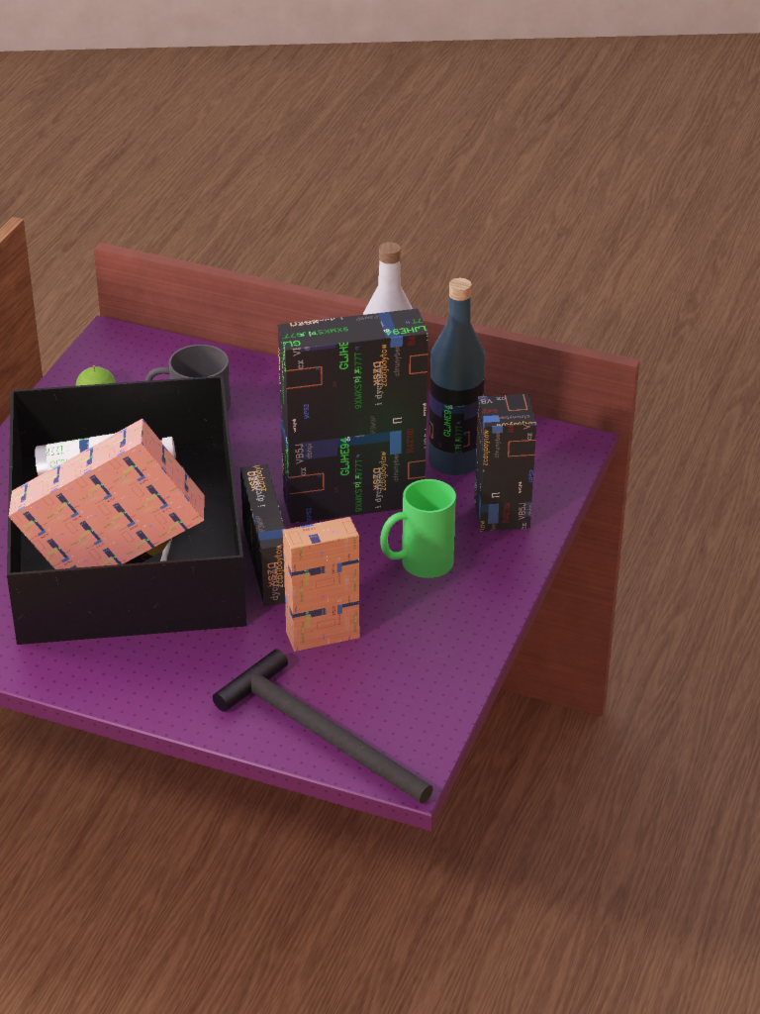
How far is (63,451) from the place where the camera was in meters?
2.85

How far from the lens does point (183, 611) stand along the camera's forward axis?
107.66 inches

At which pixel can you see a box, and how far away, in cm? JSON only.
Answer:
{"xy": [322, 583], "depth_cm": 266.8}

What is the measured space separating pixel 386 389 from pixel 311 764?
54.1 cm

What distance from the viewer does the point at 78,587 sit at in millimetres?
2687

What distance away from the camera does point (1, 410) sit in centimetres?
335.8

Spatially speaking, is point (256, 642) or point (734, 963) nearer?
point (256, 642)

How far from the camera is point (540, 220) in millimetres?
4707

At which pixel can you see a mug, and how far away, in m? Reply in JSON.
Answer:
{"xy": [425, 529], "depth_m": 2.787}

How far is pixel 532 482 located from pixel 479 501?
8.6cm

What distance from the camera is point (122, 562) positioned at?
2742mm

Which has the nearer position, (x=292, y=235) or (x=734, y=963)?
(x=734, y=963)

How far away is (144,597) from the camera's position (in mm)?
2712

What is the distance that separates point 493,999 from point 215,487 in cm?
84.4

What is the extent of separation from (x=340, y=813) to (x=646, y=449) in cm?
110.8

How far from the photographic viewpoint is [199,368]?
10.346ft

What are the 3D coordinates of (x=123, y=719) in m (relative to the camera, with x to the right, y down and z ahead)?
(-0.322, 0.266, 2.631)

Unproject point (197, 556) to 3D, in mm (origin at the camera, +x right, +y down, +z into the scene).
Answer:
(-249, 67, 2870)

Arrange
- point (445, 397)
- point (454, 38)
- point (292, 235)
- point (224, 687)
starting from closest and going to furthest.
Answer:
point (224, 687) → point (445, 397) → point (292, 235) → point (454, 38)
